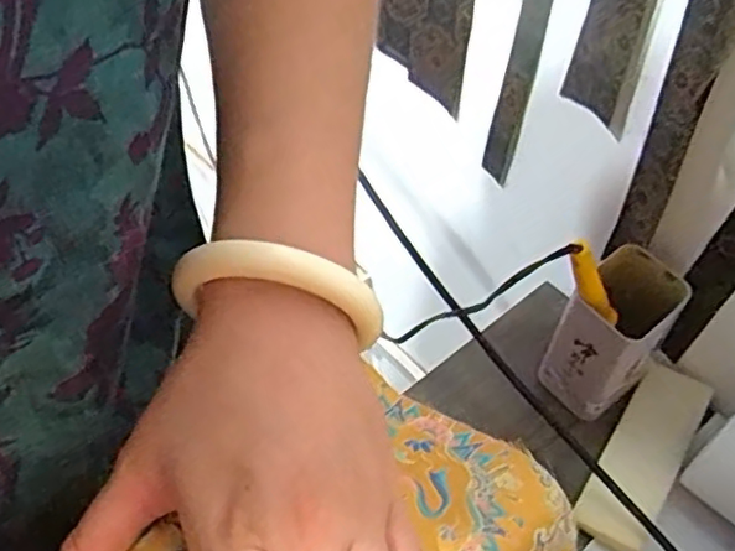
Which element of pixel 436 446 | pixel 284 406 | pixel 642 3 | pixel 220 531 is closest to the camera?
pixel 220 531

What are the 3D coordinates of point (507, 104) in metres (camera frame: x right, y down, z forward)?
(0.110, -0.134, 0.592)

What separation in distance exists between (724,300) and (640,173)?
0.359 ft

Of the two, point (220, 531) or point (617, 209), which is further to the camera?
point (617, 209)

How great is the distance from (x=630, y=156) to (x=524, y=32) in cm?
11.7

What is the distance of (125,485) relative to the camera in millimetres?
246

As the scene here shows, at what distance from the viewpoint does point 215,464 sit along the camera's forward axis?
23.1 centimetres

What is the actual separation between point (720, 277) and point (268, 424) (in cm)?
40.4

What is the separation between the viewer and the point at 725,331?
535 millimetres

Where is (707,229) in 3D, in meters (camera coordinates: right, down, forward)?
(0.229, -0.030, 0.504)

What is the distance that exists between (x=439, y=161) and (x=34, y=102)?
0.543m

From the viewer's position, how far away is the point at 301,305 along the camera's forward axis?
256 mm

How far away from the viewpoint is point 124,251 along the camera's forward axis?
227 millimetres

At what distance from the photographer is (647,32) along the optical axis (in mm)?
462

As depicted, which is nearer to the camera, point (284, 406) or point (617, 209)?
point (284, 406)

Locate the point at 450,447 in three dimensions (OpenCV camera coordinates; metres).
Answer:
(0.033, 0.069, 0.292)

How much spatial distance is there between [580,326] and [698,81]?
170 millimetres

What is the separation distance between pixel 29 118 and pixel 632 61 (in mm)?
403

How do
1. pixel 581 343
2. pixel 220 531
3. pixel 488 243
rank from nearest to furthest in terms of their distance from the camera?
1. pixel 220 531
2. pixel 581 343
3. pixel 488 243

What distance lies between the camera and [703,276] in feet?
1.754

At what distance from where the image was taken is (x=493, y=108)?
1.992 ft

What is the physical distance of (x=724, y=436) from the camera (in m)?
0.505

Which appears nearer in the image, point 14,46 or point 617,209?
point 14,46
